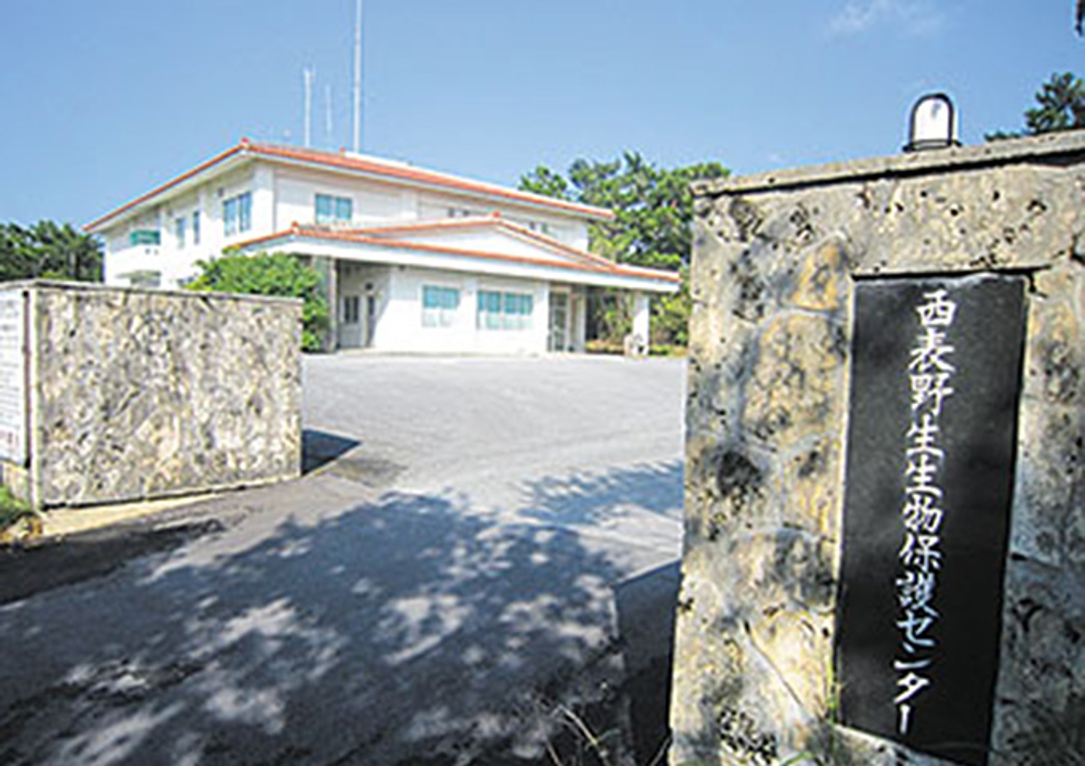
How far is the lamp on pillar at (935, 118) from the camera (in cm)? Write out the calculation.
Edges: (930, 92), (930, 150)
Real size: about 17.3 cm
Size in pixels = 150 - 92 = 58 px
Focal length: about 710 px
Distance from the camera = focal length * real size / size in pixels = 710 * 17.3 / 58 = 211.8 cm
